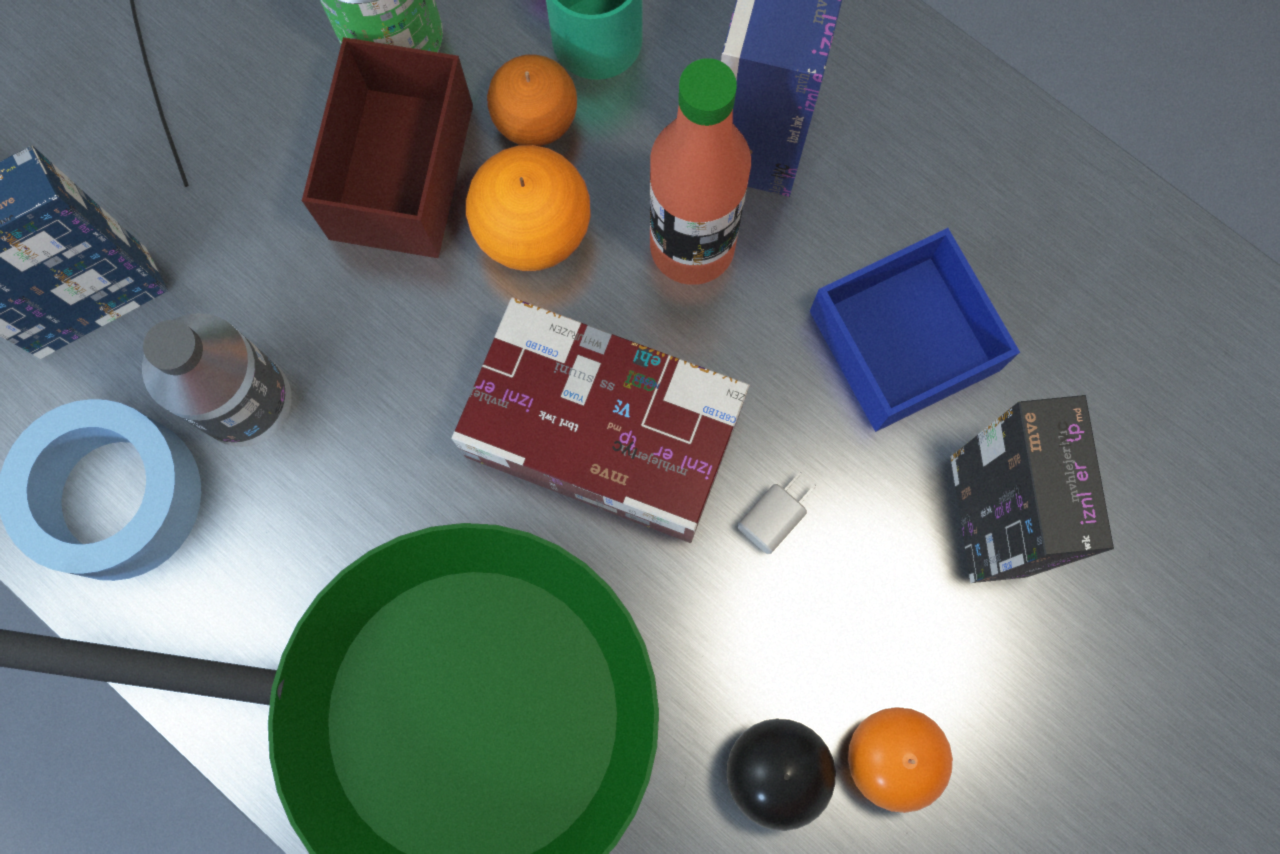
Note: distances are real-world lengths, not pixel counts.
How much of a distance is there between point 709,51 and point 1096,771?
1.841 feet

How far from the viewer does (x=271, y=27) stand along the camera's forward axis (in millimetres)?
910

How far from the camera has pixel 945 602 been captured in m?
0.816

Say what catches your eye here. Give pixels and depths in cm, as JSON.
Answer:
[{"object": "bin", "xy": [389, 147], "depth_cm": 88.5}, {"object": "ball", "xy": [781, 774], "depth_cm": 72.8}]

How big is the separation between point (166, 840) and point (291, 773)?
1085mm

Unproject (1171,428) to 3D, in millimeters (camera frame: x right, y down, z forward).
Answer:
(360, 1, 840)

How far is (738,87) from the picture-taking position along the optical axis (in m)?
0.745

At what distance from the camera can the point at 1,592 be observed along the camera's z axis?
1.766 metres

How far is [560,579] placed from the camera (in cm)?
79.8

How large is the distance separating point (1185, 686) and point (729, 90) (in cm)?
48.7

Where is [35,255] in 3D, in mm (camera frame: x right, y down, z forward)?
(-363, -103, 743)

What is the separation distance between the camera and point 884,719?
2.478 feet

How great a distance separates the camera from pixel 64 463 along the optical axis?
826mm

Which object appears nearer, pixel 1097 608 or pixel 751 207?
pixel 1097 608

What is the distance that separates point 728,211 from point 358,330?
279 millimetres

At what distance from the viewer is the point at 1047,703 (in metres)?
0.801

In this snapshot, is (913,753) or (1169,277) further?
(1169,277)

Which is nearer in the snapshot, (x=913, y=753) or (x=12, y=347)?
(x=913, y=753)
